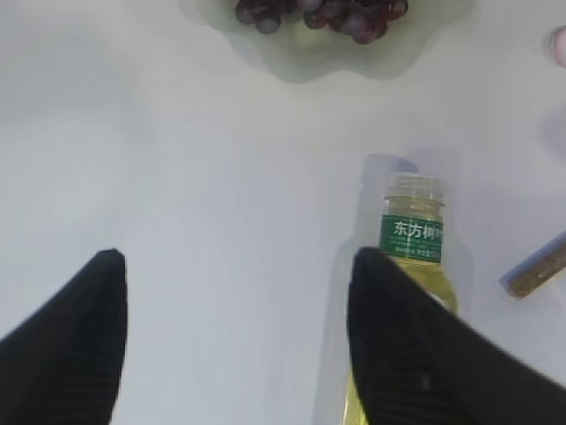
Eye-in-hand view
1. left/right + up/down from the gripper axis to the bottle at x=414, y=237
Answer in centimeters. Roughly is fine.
right: 12, down: 13
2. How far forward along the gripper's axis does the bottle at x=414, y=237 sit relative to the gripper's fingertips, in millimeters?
234
